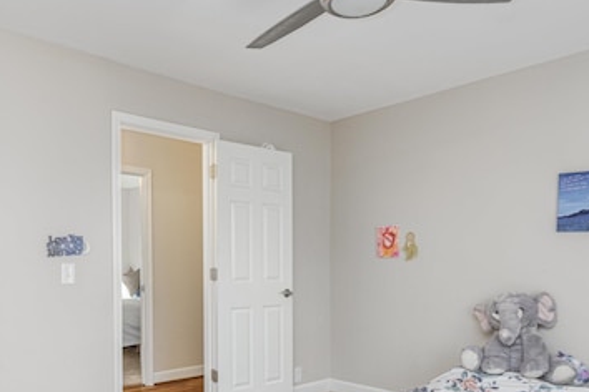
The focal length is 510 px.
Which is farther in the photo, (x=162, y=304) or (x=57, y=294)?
(x=162, y=304)

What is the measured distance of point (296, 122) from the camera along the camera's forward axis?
4.63m

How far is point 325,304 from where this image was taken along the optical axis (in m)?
4.65

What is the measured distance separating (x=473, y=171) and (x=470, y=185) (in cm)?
10

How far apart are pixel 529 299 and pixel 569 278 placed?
266mm

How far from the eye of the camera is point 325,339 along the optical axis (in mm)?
4598

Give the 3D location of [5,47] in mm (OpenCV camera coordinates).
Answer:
(-1659, -844, 2908)

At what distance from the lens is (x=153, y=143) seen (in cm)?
506

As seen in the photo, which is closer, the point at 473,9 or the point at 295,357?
the point at 473,9

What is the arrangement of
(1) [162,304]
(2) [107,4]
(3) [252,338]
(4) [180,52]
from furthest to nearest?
(1) [162,304] → (3) [252,338] → (4) [180,52] → (2) [107,4]

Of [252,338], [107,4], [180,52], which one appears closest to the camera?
[107,4]

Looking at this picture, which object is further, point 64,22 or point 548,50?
point 548,50

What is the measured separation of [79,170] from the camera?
312 centimetres

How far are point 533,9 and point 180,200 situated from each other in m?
3.52

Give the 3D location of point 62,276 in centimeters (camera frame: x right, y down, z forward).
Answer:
(-141, 49, 295)

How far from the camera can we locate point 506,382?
9.94 ft

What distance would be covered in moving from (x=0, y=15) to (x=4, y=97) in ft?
1.39

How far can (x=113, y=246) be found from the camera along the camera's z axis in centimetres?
320

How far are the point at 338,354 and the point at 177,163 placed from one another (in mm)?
2504

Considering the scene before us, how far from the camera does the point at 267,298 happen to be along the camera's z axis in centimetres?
406

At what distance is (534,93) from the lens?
3.66 m

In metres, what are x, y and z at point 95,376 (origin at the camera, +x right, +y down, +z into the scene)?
(-1.27, 1.15, 3.03)

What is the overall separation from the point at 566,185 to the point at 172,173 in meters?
3.47
